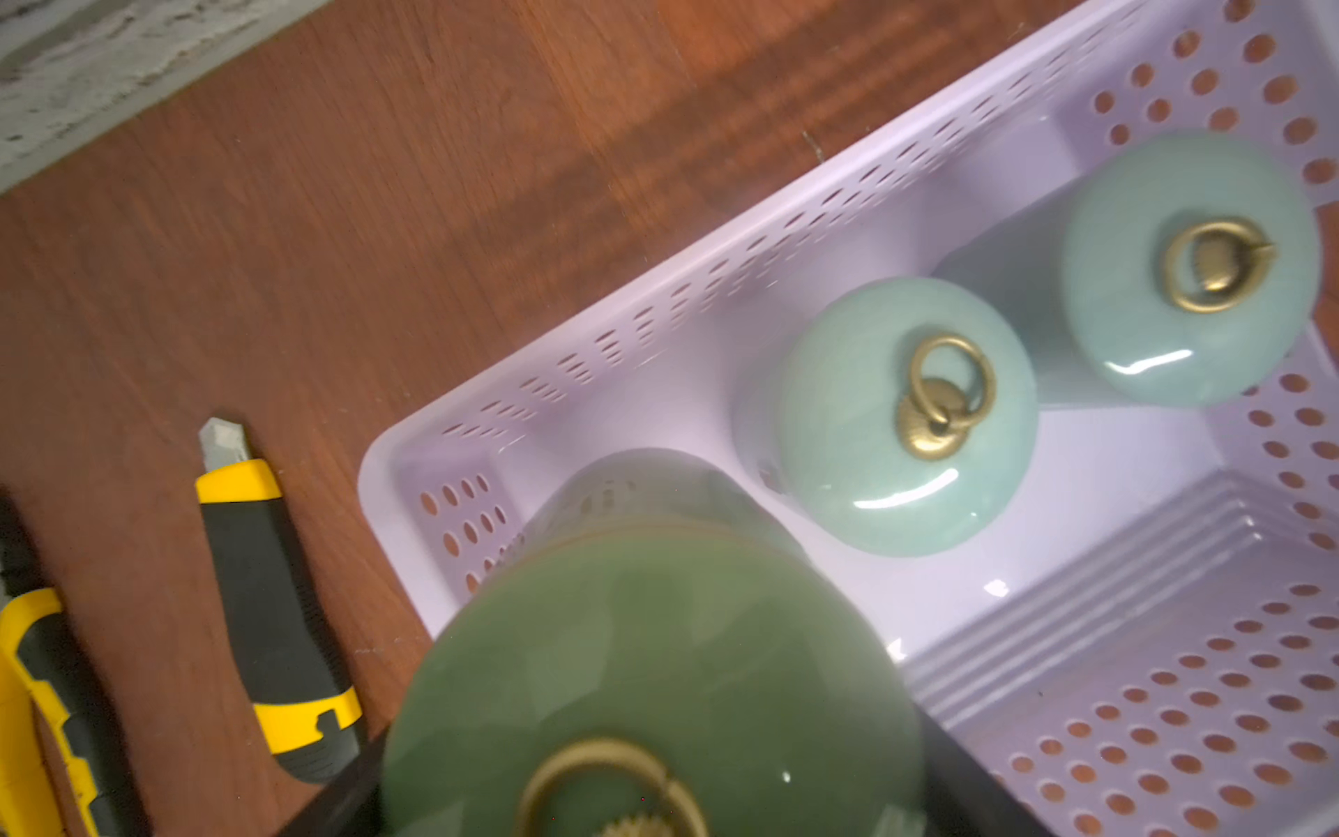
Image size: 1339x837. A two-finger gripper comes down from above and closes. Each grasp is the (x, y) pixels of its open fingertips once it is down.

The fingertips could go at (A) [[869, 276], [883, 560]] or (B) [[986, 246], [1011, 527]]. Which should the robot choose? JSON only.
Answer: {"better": "A", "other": "slips"}

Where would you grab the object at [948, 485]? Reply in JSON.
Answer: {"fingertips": [[877, 275], [882, 560]]}

